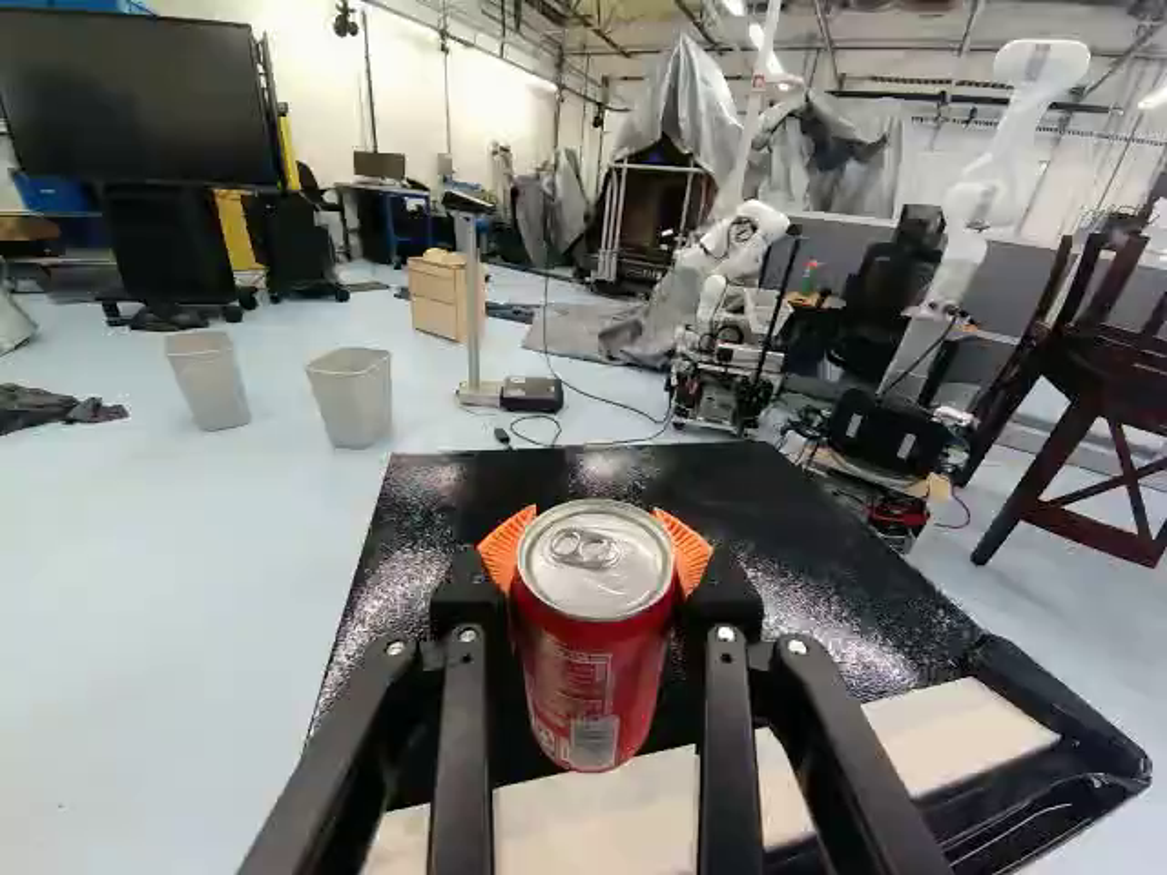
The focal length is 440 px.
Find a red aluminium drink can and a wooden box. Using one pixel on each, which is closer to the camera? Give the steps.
Red aluminium drink can: pixel (593, 584), depth ≈ 14.0 cm
Wooden box: pixel (440, 272), depth ≈ 316.5 cm
Comparison: 14.0 < 316.5
Answer: red aluminium drink can
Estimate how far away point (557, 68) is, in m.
6.78
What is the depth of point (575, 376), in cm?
303.2
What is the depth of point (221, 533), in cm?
142.0
